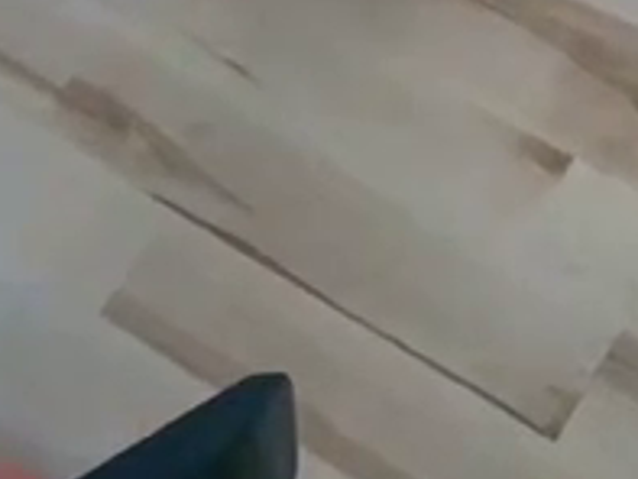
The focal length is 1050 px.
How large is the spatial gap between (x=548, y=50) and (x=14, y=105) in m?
0.20

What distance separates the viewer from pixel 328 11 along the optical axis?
1.298 feet

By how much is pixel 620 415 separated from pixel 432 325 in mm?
69

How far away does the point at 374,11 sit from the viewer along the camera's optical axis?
15.42 inches

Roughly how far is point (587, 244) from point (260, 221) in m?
0.11

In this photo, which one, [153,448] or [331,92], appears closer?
[153,448]

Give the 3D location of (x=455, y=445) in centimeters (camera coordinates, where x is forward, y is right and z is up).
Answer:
(34.0, 4.5, -6.7)

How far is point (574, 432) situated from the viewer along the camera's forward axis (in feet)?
1.09

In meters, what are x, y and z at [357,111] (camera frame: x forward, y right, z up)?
(0.382, 0.015, 0.046)

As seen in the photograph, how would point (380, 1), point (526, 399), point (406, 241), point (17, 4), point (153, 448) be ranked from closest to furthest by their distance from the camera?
point (153, 448) → point (526, 399) → point (406, 241) → point (380, 1) → point (17, 4)

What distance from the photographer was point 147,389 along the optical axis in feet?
1.21

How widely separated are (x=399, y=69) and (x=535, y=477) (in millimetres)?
152

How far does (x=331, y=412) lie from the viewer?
35.3cm

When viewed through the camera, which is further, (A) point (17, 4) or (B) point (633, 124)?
(A) point (17, 4)

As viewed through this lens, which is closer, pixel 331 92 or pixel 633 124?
pixel 633 124

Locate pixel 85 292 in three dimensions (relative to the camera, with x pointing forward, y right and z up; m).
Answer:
(0.384, -0.078, -0.018)

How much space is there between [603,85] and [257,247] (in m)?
0.13

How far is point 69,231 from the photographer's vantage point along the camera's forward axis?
1.288ft

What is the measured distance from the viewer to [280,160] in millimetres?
383

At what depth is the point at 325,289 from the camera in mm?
365

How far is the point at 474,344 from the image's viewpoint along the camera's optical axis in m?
0.35

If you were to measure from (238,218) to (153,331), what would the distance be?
0.05 meters

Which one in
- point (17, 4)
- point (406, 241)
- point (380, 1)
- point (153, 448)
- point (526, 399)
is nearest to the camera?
point (153, 448)
